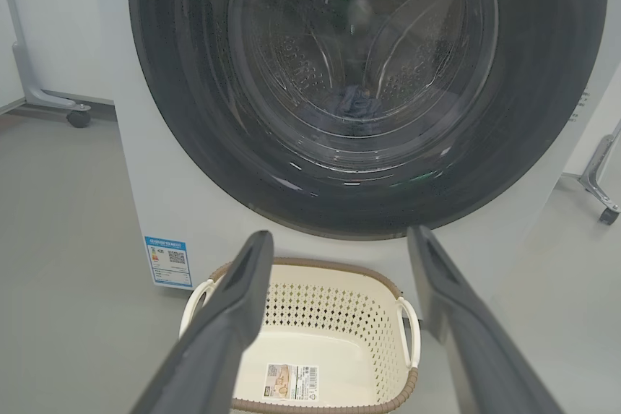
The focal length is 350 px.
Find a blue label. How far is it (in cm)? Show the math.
Pixel: (167, 260)
Opposite edges: (150, 265), (187, 258)
Size in pixels = √((187 - 150)² + (265 - 258)²) = 38 px
True size ≈ 6.2 cm
Distance = focal length · true size / size in pixels = 350 · 6.2 / 38 = 57.1 cm
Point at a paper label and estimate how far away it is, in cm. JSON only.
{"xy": [291, 381], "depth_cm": 53.3}
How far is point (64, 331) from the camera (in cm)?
49.0
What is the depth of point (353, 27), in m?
0.43
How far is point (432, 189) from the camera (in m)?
0.46
